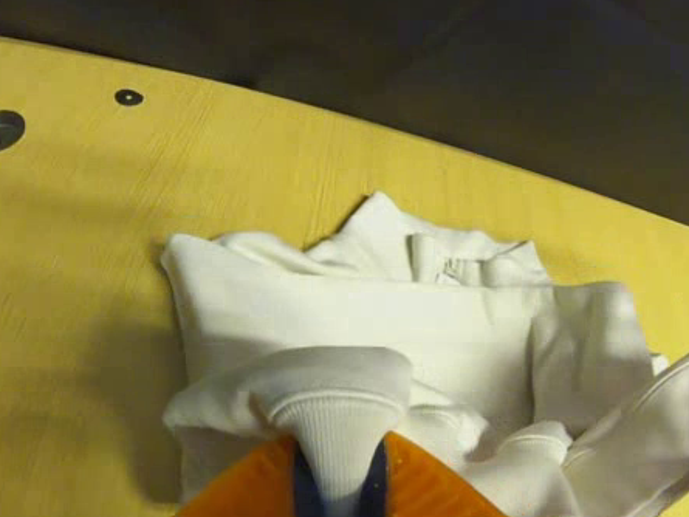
Could you estimate how much farther the spot at (338,89) is from the camera than the white sweatshirt at pixel (363,313)? A rough figure will do.
approx. 0.09 m
So how far away from us is the spot at (298,53) in this picture? A rough figure will do.
approx. 0.38 m
What's the range from the camera to the spot at (129,136)? A rough figure will do.
approx. 0.40 m
Find the distance between the white sweatshirt at pixel (363,313) and the spot at (338,89). A rough figure will do.
approx. 0.23 m
